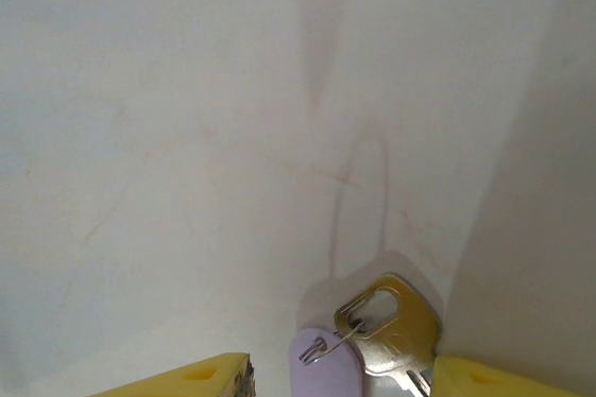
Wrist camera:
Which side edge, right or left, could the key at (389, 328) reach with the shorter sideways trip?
right

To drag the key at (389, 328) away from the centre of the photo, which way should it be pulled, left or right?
right

